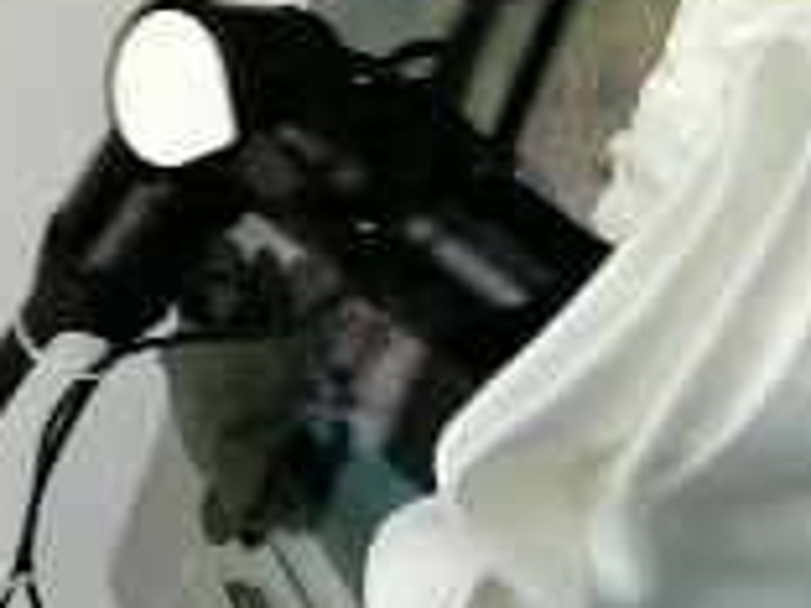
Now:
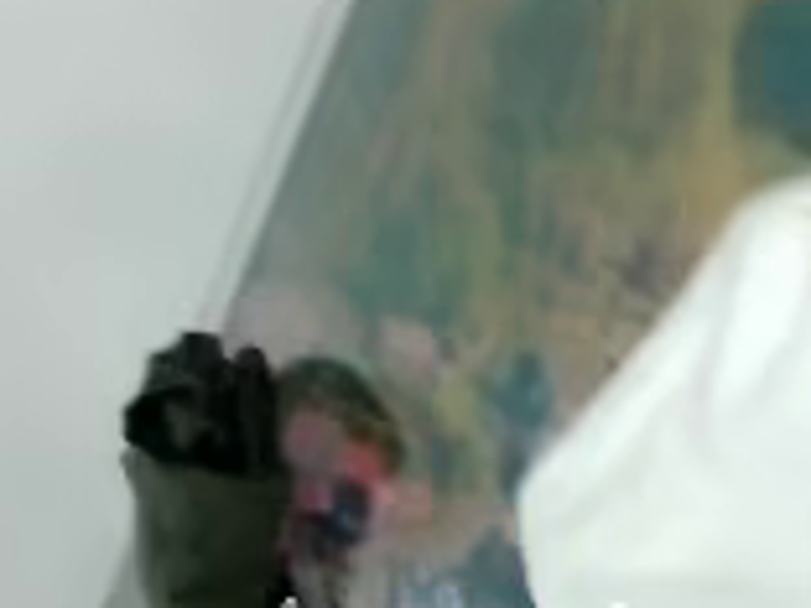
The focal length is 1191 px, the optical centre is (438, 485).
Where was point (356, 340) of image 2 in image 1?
hidden
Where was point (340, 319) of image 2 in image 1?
hidden
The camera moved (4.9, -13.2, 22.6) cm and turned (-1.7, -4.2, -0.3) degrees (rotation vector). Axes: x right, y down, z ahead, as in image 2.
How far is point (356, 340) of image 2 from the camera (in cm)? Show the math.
In image 1: hidden, so can't triangulate
Depth by eye ≈ 71.6 cm
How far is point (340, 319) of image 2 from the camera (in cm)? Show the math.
In image 1: hidden, so can't triangulate
Depth by eye ≈ 74.0 cm
